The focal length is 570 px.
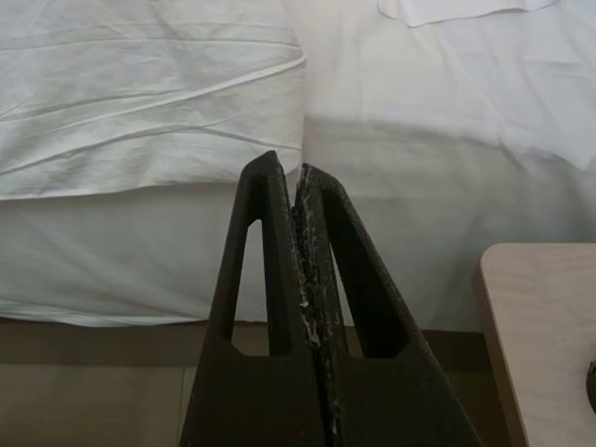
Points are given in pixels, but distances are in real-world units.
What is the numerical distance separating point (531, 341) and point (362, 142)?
15.1cm

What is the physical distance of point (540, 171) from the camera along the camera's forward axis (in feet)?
1.246

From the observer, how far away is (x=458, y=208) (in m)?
0.401

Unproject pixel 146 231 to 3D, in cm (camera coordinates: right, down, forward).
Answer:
(-11.3, 0.6, 41.6)

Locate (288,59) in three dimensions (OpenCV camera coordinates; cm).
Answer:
(-0.6, -9.0, 31.3)

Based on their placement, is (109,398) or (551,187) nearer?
(551,187)

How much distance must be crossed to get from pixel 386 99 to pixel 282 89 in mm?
79

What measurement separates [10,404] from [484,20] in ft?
2.562

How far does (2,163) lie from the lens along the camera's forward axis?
0.339m

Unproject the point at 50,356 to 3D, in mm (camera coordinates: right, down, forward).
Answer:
(-375, 201, 839)

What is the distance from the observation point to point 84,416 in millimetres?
792

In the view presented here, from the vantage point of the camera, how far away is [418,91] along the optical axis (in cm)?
36.5

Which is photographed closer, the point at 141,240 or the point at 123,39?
the point at 123,39

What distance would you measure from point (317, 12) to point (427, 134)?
0.111m

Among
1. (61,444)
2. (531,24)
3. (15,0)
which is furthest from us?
(61,444)

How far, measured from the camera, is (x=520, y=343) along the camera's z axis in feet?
1.067

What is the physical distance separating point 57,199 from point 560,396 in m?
0.333

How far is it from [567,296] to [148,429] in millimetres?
623

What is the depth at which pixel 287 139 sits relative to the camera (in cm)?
32.8

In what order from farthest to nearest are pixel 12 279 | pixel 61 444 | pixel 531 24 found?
pixel 61 444, pixel 12 279, pixel 531 24

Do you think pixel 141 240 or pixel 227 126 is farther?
pixel 141 240

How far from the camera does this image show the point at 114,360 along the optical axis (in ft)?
2.771

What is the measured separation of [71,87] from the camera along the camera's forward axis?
1.060ft
